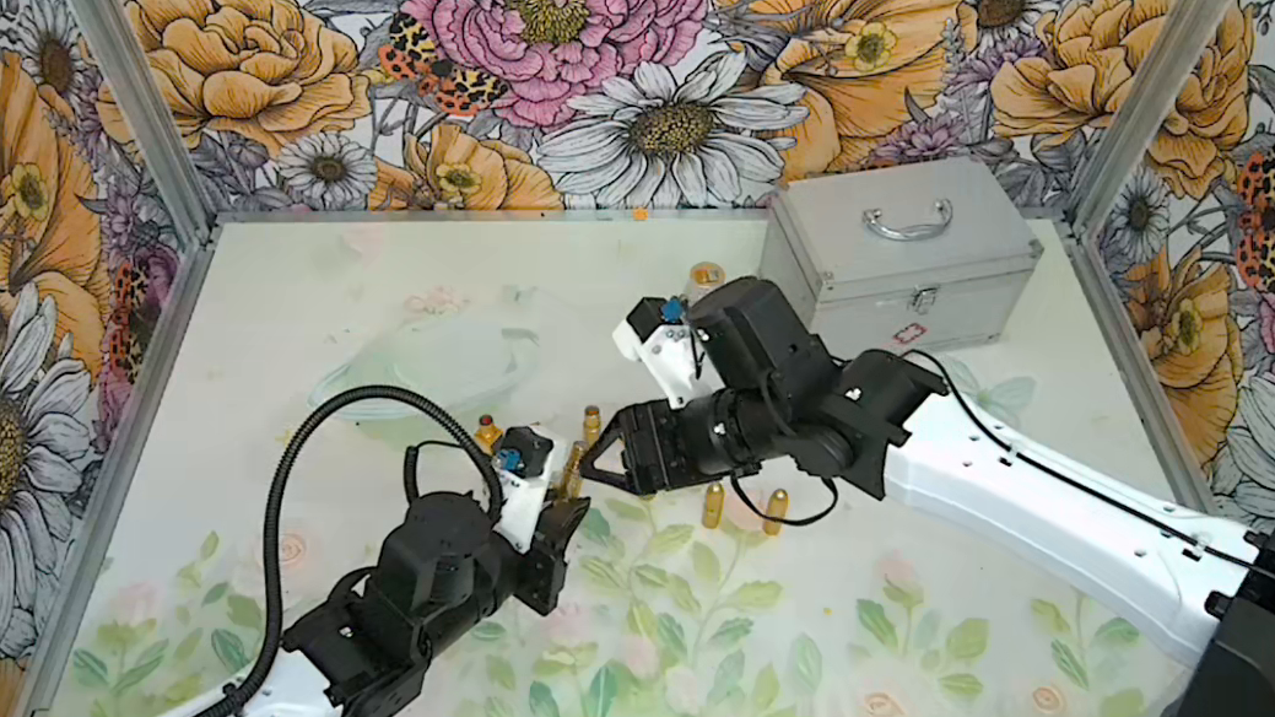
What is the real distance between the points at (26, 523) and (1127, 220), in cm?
131.4
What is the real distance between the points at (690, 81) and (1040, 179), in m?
0.51
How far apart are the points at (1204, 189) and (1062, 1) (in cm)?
26.3
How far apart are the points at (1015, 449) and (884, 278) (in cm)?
48.9
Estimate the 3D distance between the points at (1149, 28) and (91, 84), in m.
1.20
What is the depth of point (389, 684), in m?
0.61
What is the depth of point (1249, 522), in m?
0.97
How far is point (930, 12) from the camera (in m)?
1.05
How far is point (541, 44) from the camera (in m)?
1.08
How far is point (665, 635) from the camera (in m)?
0.89
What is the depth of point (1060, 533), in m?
0.49
